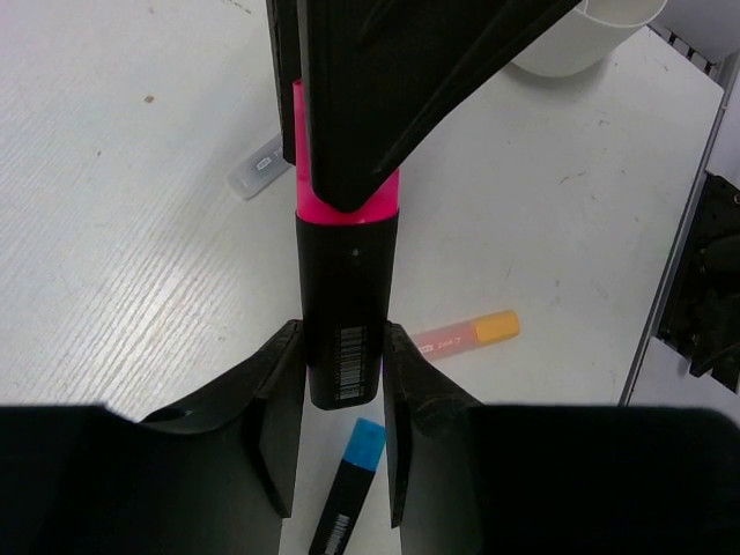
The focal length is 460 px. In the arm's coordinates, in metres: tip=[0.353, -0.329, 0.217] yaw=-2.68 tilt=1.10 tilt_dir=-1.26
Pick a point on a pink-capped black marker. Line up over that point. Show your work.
Pink-capped black marker: at (345, 249)
Going straight down, the gripper lands at: (345, 332)
Error right in the picture ≈ -0.009 m
Error up in the picture ≈ 0.019 m
Picture right, in the arm's axes = (cos(yaw), sin(yaw)) = (cos(-2.68), sin(-2.68)) = (-0.895, -0.445)
Picture up, in the arm's axes = (-sin(yaw), cos(yaw)) = (0.445, -0.895)
Move = error right × picture right + error up × picture up = -0.009 × (-0.895, -0.445) + 0.019 × (0.445, -0.895) = (0.017, -0.013) m
New position = tip + move = (0.353, -0.329) + (0.017, -0.013) = (0.370, -0.342) m
Length of the move = √(0.017² + (-0.013)²) = 0.021 m
Lined up already (within 0.02 m)? 0.021 ≥ 0.02, so no
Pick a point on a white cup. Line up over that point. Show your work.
White cup: at (599, 23)
Going straight down, the gripper lands at: (345, 332)
Error right in the picture ≈ 0.228 m
Error up in the picture ≈ 0.257 m
Picture right, in the arm's axes = (cos(yaw), sin(yaw)) = (cos(-2.68), sin(-2.68)) = (-0.895, -0.445)
Picture up, in the arm's axes = (-sin(yaw), cos(yaw)) = (0.445, -0.895)
Move = error right × picture right + error up × picture up = 0.228 × (-0.895, -0.445) + 0.257 × (0.445, -0.895) = (-0.090, -0.331) m
New position = tip + move = (0.353, -0.329) + (-0.090, -0.331) = (0.263, -0.660) m
Length of the move = √((-0.090)² + (-0.331)²) = 0.343 m
Lined up already (within 0.02 m)? 0.343 ≥ 0.02, so no
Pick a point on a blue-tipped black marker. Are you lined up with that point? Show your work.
Blue-tipped black marker: at (363, 451)
Going straight down, the gripper lands at: (345, 332)
Error right in the picture ≈ 0.065 m
Error up in the picture ≈ -0.070 m
Picture right, in the arm's axes = (cos(yaw), sin(yaw)) = (cos(-2.68), sin(-2.68)) = (-0.895, -0.445)
Picture up, in the arm's axes = (-sin(yaw), cos(yaw)) = (0.445, -0.895)
Move = error right × picture right + error up × picture up = 0.065 × (-0.895, -0.445) + (-0.070) × (0.445, -0.895) = (-0.089, 0.034) m
New position = tip + move = (0.353, -0.329) + (-0.089, 0.034) = (0.264, -0.295) m
Length of the move = √((-0.089)² + 0.034²) = 0.095 m
Lined up (within 0.02 m)? 0.095 ≥ 0.02, so no
